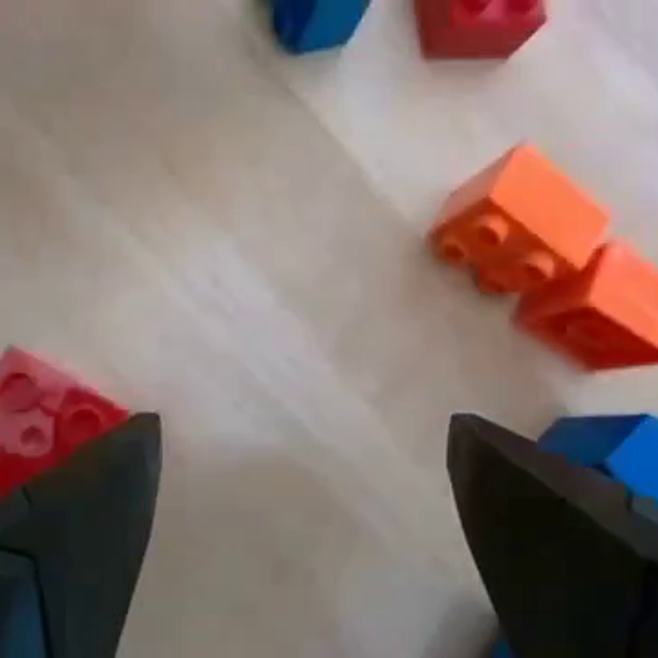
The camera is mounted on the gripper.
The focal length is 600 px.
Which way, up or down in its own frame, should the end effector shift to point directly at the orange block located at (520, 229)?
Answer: up
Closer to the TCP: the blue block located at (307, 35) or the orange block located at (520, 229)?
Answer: the orange block
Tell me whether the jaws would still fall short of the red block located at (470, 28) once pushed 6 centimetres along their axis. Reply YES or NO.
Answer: YES
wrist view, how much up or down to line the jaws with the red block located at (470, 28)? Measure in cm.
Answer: up: 7.9 centimetres
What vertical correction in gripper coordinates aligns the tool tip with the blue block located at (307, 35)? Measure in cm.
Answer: up: 7.6 centimetres
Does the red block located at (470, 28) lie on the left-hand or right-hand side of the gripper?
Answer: right
